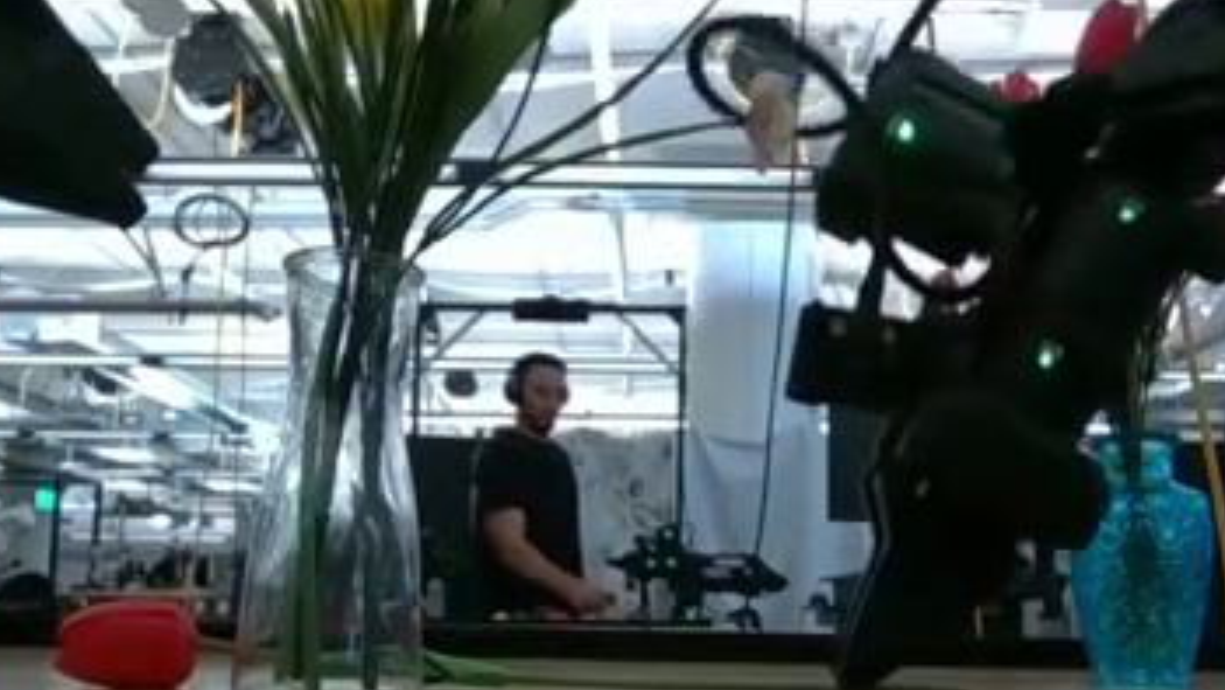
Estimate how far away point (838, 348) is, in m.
0.39
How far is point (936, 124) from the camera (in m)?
0.41
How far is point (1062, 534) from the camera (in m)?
0.33
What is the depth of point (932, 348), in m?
0.41
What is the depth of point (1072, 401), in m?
0.40
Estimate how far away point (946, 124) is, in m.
0.41
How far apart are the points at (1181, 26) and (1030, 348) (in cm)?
12.1
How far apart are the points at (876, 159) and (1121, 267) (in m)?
0.09
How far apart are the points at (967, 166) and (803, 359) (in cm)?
9.0
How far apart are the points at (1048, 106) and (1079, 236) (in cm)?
4.8
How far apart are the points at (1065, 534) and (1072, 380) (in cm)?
9.0
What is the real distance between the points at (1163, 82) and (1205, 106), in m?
0.02
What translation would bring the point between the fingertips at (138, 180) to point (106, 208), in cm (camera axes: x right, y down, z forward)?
-1.3, 0.7, 0.8
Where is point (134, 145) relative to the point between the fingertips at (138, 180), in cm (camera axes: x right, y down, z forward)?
0.6, -0.6, -1.8
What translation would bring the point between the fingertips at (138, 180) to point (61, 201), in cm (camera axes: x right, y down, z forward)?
-2.8, 0.4, 0.8
